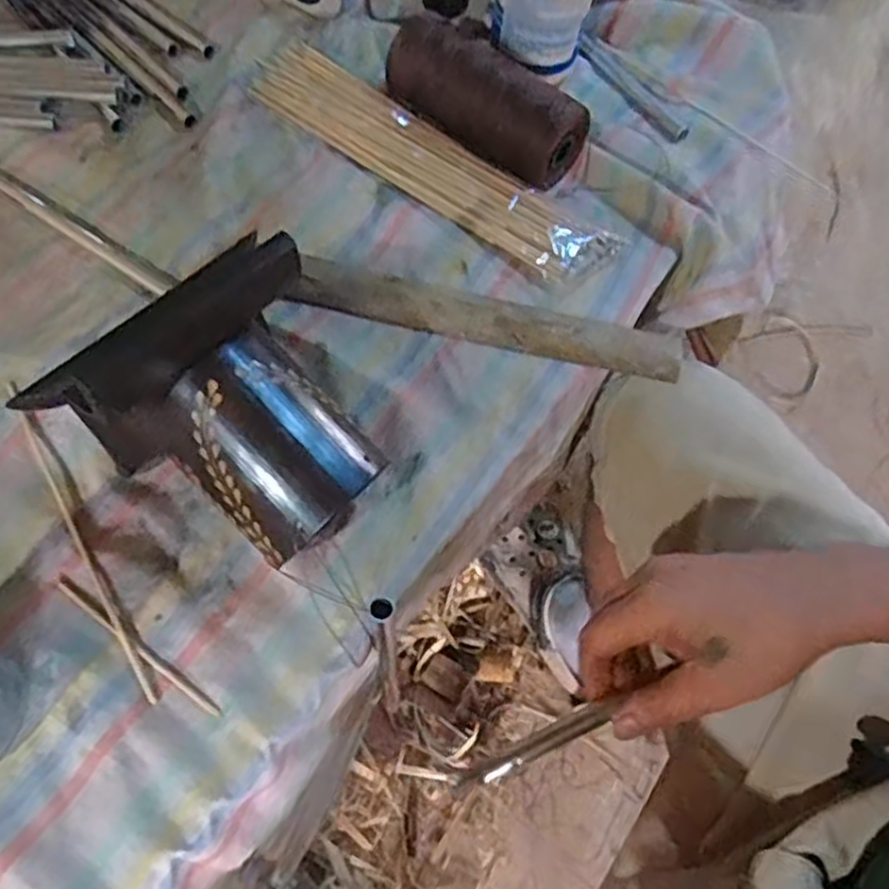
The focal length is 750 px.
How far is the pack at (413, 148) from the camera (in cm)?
55.8
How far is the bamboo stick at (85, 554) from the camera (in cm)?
41.4
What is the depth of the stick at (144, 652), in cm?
38.7
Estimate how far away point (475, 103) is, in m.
0.536
